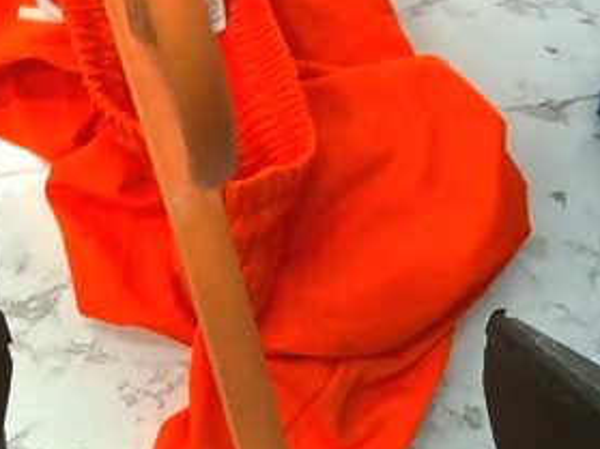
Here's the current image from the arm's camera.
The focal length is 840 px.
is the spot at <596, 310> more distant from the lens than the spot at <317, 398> Yes
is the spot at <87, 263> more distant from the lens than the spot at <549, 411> Yes
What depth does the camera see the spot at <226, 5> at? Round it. Around 40 cm
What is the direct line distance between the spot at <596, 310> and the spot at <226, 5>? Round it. Around 25 cm
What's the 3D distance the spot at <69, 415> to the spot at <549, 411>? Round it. Around 32 cm
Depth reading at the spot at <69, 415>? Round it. Around 39 cm
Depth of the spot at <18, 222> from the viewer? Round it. Around 41 cm
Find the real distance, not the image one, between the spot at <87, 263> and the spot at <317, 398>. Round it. Around 12 cm
